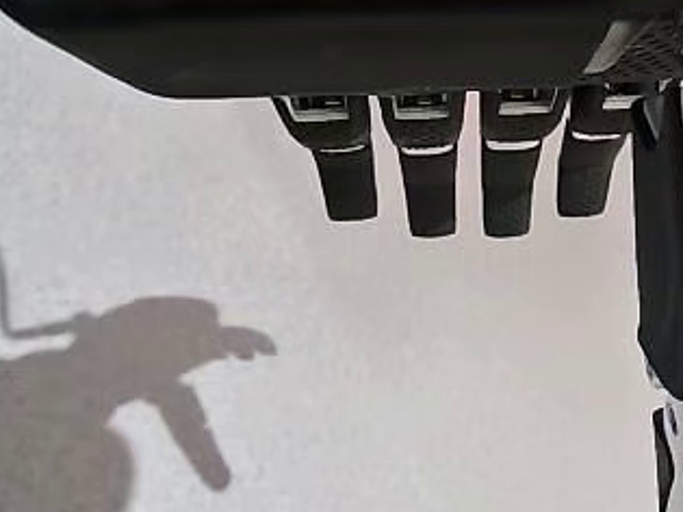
| the point at [298, 192]/the point at [636, 419] farther from lens | The point at [636, 419] |
| the point at [400, 400] depth value | 70 cm |
| measured distance the point at [267, 183] to the point at [70, 508] | 32 cm |
